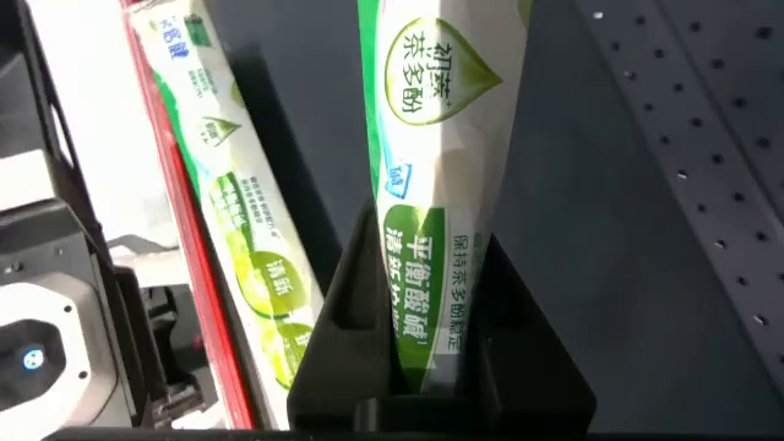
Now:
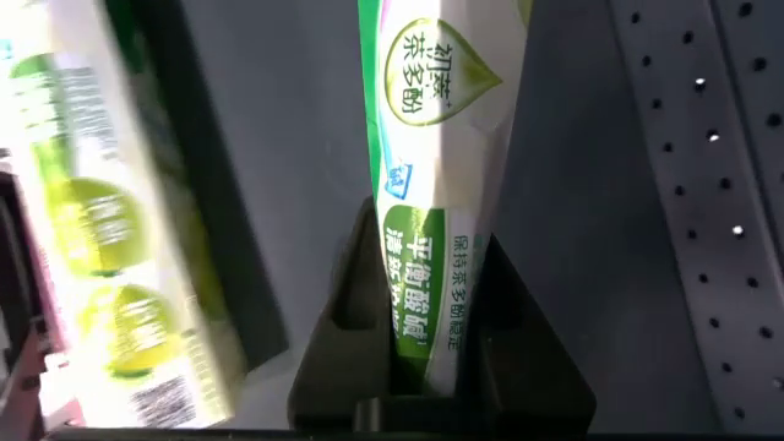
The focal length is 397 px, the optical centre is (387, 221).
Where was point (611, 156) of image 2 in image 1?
[619, 156]
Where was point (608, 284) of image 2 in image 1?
[641, 263]
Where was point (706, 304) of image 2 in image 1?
[730, 266]
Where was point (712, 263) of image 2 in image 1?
[724, 229]
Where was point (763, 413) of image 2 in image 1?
out of view
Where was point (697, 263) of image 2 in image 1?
[713, 232]
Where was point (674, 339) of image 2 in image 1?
[711, 299]
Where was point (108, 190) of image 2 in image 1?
[269, 256]
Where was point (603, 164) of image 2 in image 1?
[614, 165]
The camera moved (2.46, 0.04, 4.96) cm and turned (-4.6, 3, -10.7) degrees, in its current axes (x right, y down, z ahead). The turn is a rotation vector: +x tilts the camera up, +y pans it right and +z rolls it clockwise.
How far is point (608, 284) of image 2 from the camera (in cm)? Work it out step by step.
In image 1: (641, 263)
Lens distortion: small
Without the rotation = (641, 263) rotated by (4.6, -3, 10.7) degrees = (602, 273)
Parallax in y = 273 - 284 = -11 px
Pixels from centre = 273 - 221 = 52 px
Depth = (focal length * move down - pixels from centre * move ahead) / parallax = (397 * 0.04 - 52 * 4.96) / (-11) = (15.88 - 257.92) / (-11) = -242.04 / (-11) = 22.0 cm
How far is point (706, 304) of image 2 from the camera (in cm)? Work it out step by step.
In image 1: (730, 266)
Lens distortion: too large to triangulate
Estimated depth: about 21.4 cm
